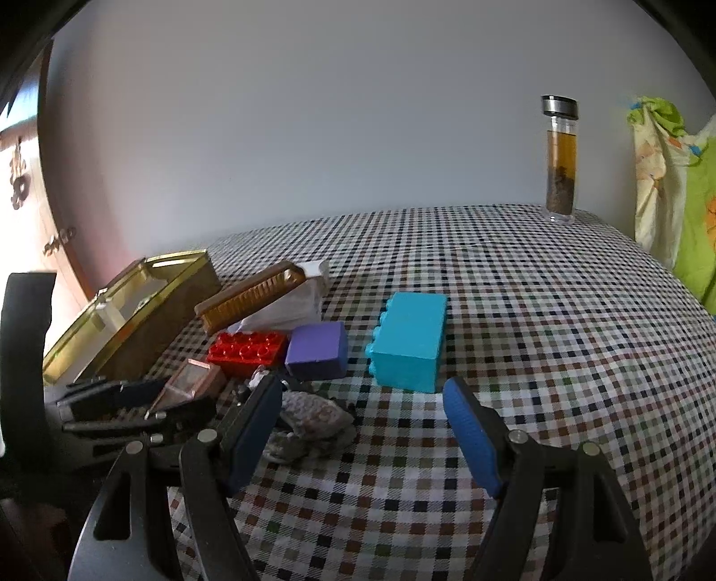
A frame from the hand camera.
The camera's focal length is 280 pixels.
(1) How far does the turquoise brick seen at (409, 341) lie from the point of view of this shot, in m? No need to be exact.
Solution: Approximately 0.15m.
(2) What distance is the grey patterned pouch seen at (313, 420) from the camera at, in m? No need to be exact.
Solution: It's roughly 0.12m from the lens.
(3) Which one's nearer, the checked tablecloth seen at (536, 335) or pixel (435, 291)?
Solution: The checked tablecloth seen at (536, 335) is in front.
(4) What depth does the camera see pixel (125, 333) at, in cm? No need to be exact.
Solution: 18cm from the camera.
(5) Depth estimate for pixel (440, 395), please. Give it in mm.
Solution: 154mm or so.
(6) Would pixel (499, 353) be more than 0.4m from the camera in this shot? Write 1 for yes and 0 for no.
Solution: 0
